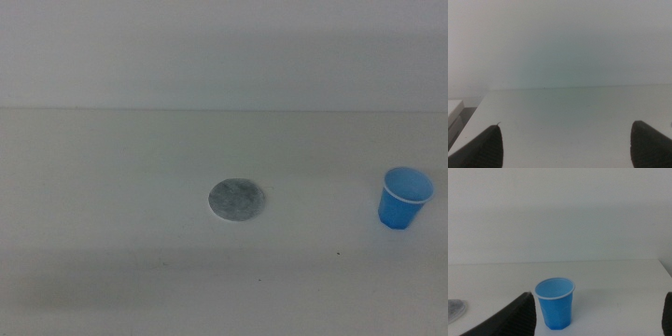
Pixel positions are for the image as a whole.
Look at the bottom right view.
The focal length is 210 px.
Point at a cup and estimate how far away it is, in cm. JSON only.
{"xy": [556, 303], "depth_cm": 34.9}
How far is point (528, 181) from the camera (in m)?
0.57
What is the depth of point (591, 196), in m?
0.58
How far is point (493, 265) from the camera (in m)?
0.66
